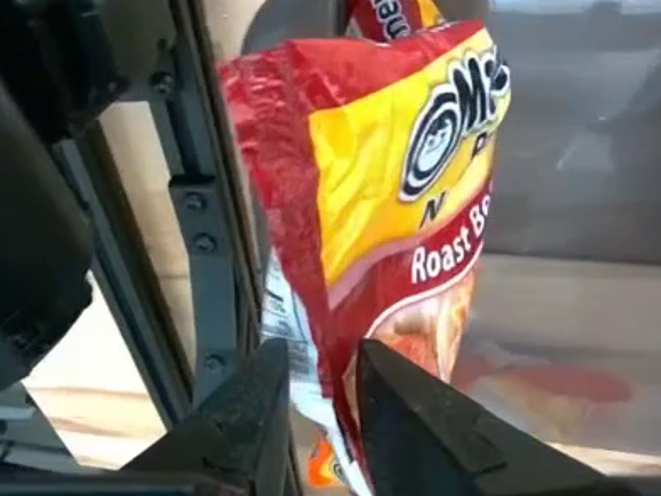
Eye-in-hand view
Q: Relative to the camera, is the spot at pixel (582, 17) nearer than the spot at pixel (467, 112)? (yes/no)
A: no
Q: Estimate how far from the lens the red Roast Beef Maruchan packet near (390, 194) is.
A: 9.9 cm
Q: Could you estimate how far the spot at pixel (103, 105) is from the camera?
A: 13.4 cm
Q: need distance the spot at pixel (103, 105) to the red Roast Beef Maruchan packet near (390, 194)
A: 8.1 cm
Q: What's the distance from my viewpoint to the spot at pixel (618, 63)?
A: 18.1 cm
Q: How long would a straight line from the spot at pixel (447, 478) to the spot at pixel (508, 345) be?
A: 22.0 cm
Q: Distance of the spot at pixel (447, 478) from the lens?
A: 6.2 cm
